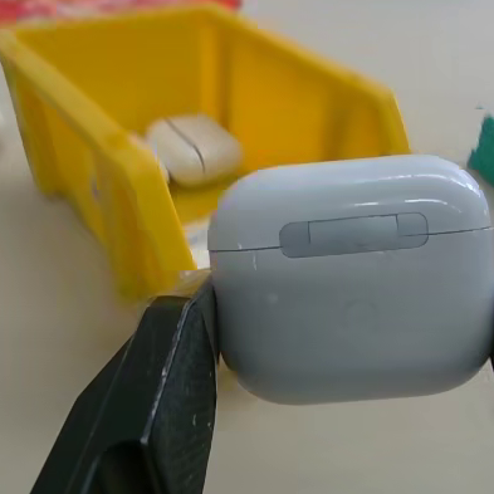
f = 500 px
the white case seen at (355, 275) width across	5.0 cm
